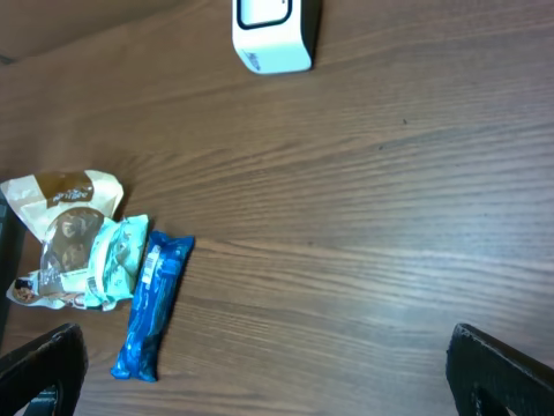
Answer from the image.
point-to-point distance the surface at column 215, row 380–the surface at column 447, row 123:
15 inches.
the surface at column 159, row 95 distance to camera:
22 inches.
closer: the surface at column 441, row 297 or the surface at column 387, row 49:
The surface at column 441, row 297.
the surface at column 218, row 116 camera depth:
20 inches.
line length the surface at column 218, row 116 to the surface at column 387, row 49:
9 inches.
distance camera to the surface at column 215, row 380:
17 inches.
